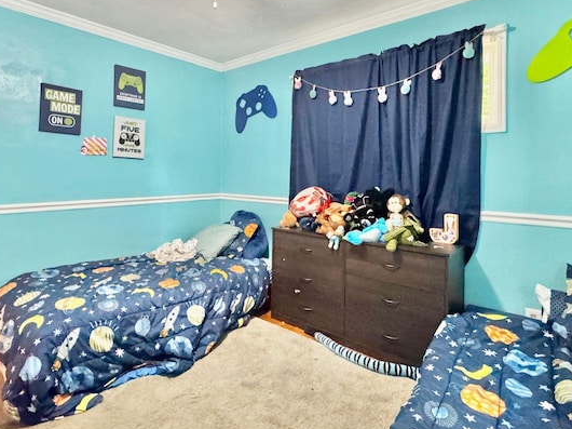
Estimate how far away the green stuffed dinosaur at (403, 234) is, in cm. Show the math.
Edge pixels: (386, 232), (424, 232)
Physical span ~ 24.3 cm
Span in the image = 424 - 386 = 38 px
Focal length ~ 330 px
Depth = focal length * physical span / span in the image = 330 * 24.3 / 38 = 211.0 cm
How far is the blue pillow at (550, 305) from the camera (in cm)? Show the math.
Edge pixels: (545, 286), (545, 322)
Physical span ~ 18.4 cm
Span in the image = 322 - 286 = 36 px
Depth = focal length * physical span / span in the image = 330 * 18.4 / 36 = 168.7 cm
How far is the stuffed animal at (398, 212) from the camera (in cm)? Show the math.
Edge pixels: (394, 194), (392, 229)
Physical span ~ 24.4 cm
Span in the image = sqrt((394 - 392)**2 + (229 - 194)**2) = 35 px
Depth = focal length * physical span / span in the image = 330 * 24.4 / 35 = 230.1 cm
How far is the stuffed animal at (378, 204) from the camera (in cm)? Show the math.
Edge pixels: (376, 187), (377, 218)
Physical span ~ 22.4 cm
Span in the image = sqrt((377 - 376)**2 + (218 - 187)**2) = 31 px
Depth = focal length * physical span / span in the image = 330 * 22.4 / 31 = 238.5 cm
